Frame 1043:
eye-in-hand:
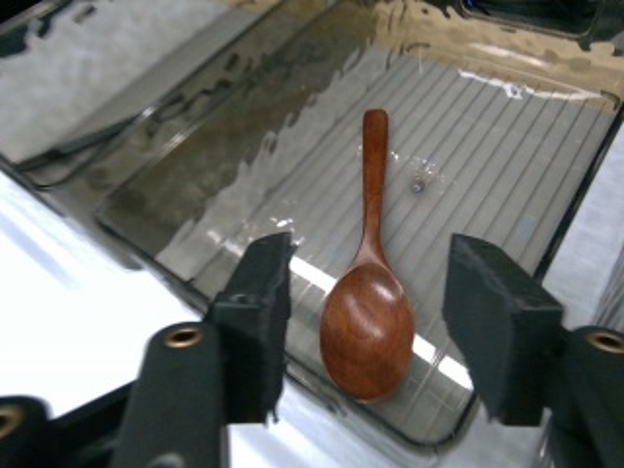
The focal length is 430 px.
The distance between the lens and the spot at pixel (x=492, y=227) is 21.8 centimetres.
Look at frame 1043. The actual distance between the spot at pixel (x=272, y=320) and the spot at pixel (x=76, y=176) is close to 15.3 centimetres.
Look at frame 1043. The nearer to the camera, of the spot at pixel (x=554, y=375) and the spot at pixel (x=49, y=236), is the spot at pixel (x=554, y=375).
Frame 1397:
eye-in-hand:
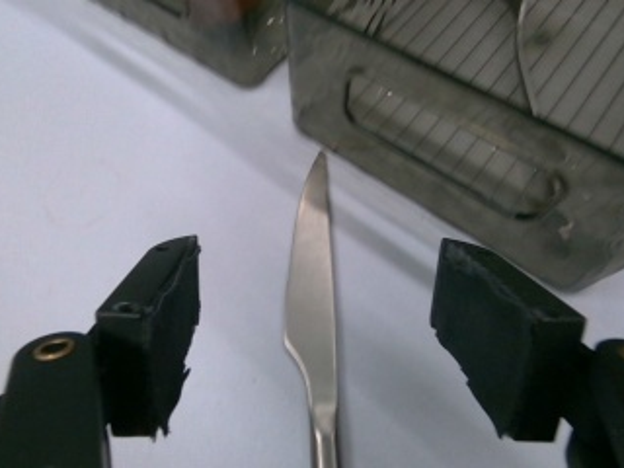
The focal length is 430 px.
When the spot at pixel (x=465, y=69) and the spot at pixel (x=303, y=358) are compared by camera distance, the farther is the spot at pixel (x=465, y=69).
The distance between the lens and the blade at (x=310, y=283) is 18.3 centimetres.
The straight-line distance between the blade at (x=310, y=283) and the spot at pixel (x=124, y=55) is 17.9 centimetres.
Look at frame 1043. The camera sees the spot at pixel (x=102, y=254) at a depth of 25.5 centimetres.
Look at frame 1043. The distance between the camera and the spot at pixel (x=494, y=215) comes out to 22.2 centimetres.
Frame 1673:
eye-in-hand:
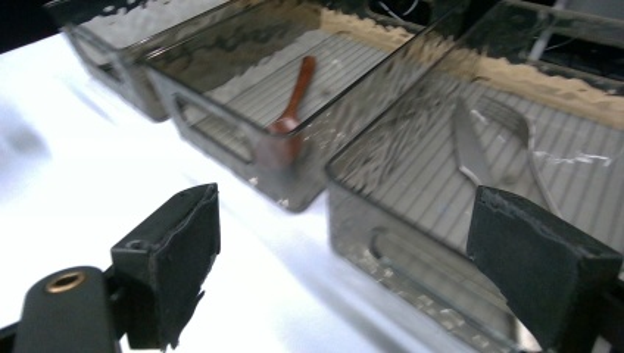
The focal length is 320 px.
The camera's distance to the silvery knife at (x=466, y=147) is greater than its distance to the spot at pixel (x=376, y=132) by 7.5 centimetres.
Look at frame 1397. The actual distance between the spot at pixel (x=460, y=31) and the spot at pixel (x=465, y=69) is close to 2.8 centimetres.
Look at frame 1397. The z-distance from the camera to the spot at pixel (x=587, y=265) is 16.1 centimetres.
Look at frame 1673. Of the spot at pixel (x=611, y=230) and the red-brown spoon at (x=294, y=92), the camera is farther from the red-brown spoon at (x=294, y=92).
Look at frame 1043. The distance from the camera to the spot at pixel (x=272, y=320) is 7.4 centimetres.
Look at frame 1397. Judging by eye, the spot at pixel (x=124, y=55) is 24.2 centimetres from the camera.
